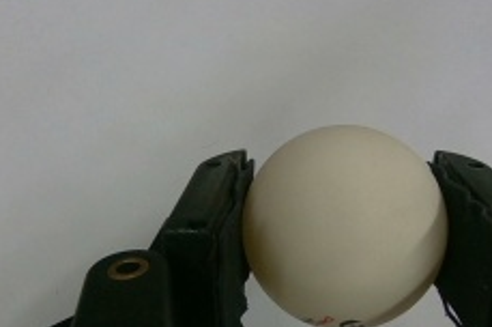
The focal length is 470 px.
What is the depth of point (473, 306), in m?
0.069
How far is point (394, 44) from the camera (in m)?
0.252
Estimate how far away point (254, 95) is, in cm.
23.4
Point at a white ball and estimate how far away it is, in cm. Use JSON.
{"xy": [344, 218], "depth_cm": 7.0}
